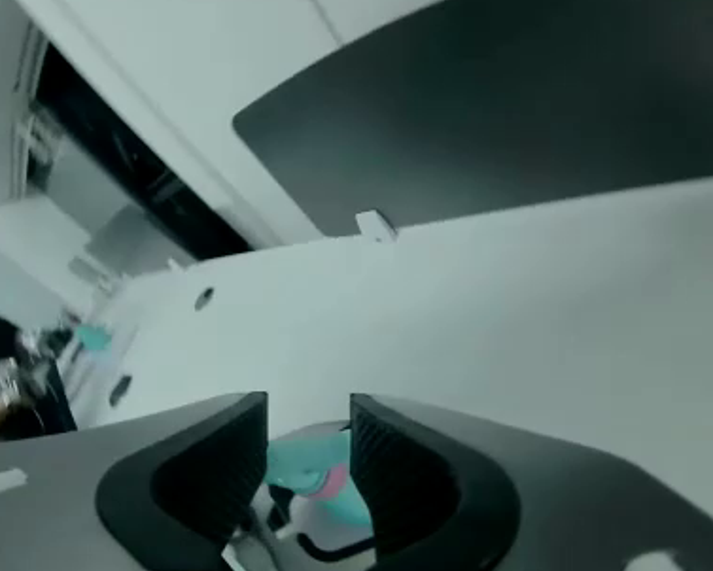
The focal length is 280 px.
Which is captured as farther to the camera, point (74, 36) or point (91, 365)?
point (91, 365)

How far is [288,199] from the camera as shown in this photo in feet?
2.362

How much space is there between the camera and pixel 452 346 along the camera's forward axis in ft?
0.949

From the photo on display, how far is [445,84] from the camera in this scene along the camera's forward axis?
8.28 inches

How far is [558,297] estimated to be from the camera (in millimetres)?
258

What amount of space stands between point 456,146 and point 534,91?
90 millimetres

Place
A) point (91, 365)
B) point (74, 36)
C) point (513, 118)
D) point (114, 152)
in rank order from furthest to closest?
point (114, 152) > point (91, 365) > point (74, 36) > point (513, 118)

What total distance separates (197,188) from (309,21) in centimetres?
54.0

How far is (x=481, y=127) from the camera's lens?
9.47 inches

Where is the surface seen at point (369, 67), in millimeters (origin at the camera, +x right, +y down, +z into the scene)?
(18, -189, 207)

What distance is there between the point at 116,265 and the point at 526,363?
4.417 feet

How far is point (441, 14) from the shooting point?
0.159 meters

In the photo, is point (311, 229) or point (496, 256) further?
point (311, 229)

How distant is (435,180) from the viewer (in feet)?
1.014

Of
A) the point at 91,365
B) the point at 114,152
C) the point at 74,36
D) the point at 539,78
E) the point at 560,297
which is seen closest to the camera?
the point at 539,78

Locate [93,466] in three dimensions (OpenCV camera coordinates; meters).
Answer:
(-0.055, 0.043, 0.042)

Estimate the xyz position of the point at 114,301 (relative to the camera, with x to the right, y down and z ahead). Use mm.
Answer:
(-1063, 104, 1001)

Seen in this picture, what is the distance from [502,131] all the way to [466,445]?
0.900 ft

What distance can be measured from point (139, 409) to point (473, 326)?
653mm

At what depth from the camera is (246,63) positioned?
0.412 metres

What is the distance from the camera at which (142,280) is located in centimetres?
91.2

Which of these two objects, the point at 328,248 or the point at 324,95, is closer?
the point at 324,95

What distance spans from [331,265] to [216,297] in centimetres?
29.2
